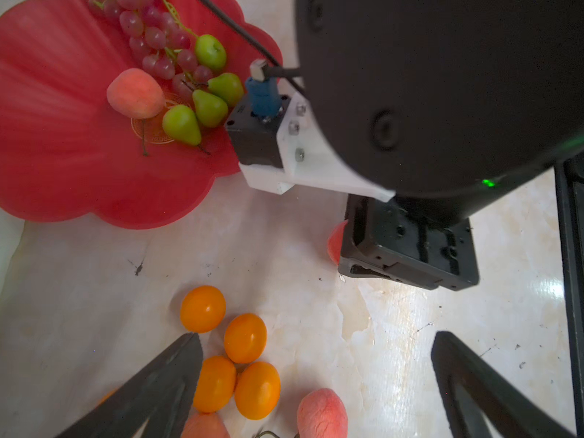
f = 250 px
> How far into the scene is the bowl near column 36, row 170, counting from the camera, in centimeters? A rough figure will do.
21 cm
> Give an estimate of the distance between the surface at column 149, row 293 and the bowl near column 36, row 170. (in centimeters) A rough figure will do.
12 cm
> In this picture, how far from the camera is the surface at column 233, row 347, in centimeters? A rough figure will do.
19 cm
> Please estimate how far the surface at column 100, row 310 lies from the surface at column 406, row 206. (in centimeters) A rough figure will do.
25 cm
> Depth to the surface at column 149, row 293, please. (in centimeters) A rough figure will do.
22 cm
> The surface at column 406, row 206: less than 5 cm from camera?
no
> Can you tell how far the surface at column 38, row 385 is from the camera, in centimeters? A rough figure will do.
20 cm
